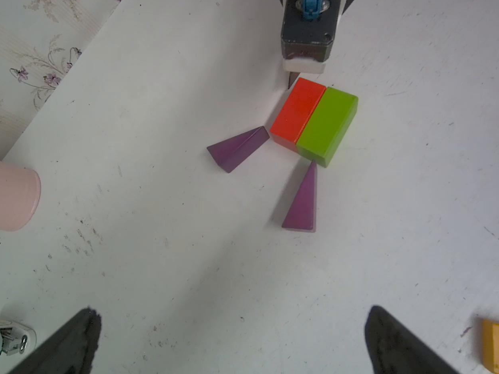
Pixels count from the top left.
### Measured only along the gripper's pointing direction, how far away from the fingertips is the green brick @ (330, 119)?
A) 17 cm
B) 74 cm
C) 36 cm
A

### What planar nudge makes the fingers point straight at the green brick @ (330, 119)?
A) left 9 cm, up 2 cm
B) right 9 cm, up 2 cm
B

